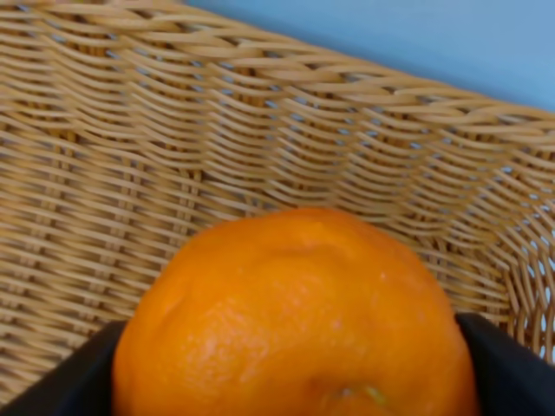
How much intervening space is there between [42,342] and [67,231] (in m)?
0.043

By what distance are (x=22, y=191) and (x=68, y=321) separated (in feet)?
0.176

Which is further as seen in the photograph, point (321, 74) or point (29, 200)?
point (29, 200)

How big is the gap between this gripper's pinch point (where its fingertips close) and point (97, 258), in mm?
117

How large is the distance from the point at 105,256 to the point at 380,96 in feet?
0.399

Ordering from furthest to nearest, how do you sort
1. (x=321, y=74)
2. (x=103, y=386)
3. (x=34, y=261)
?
(x=34, y=261)
(x=321, y=74)
(x=103, y=386)

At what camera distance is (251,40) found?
17.0cm

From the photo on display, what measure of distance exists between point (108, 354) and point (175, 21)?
0.106 metres

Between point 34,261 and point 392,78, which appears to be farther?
point 34,261

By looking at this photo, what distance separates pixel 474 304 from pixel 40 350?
0.580 ft

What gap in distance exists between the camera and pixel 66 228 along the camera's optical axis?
0.683 ft

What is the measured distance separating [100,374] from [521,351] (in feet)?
0.276

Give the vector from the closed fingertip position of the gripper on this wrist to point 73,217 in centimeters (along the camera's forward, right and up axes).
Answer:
(8.9, -8.6, 2.8)

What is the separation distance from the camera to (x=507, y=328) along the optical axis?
10.6cm

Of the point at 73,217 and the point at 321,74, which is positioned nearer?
the point at 321,74

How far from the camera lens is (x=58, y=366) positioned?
0.100 metres

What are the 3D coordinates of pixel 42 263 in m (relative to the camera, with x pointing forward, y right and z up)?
(0.205, -0.091, -0.020)

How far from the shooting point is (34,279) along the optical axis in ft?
0.672

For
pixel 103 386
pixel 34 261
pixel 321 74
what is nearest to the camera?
pixel 103 386

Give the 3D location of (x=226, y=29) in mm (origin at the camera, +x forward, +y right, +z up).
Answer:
(169, -16, 59)

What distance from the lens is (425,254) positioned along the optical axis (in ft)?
0.746

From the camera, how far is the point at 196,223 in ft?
0.712

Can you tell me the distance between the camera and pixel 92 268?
0.679 feet

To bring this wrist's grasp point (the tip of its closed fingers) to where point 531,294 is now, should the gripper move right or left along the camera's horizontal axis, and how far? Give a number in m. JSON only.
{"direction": "right", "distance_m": 0.099}

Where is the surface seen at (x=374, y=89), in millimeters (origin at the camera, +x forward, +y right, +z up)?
(176, 32, 41)

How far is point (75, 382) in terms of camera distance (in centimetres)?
10.0
